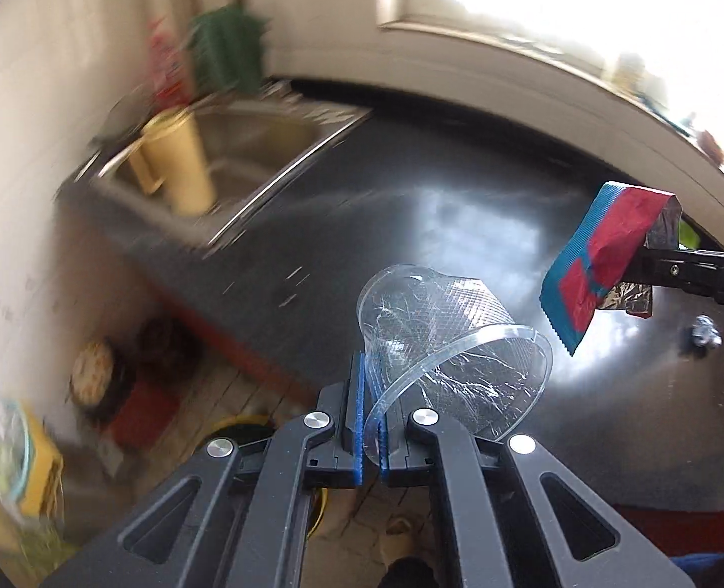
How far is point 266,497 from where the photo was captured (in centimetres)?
5.3

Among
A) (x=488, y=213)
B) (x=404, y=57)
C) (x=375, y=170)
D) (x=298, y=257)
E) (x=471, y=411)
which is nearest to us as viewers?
(x=471, y=411)

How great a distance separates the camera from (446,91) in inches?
18.16

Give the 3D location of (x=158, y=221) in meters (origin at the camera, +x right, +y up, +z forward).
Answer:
(-0.278, 0.096, 0.347)

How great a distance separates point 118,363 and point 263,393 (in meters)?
0.503

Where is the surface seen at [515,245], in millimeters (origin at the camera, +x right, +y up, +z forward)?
(176, 55, 319)

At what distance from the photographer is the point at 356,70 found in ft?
1.661

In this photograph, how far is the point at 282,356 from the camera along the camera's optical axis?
0.251 metres

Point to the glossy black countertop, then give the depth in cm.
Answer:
(464, 218), 34.2 cm

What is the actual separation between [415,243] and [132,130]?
78.4cm

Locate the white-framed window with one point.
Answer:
(539,1)

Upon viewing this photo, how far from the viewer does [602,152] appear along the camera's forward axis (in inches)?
14.94

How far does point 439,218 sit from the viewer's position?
34.1 centimetres

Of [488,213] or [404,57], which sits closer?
[488,213]

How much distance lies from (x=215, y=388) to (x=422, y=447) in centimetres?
110.2

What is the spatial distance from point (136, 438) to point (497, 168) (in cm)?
123.5

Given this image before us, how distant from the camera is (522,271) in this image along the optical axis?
29.8 centimetres

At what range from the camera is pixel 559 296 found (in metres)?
0.129

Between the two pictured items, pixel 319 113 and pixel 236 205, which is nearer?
pixel 236 205
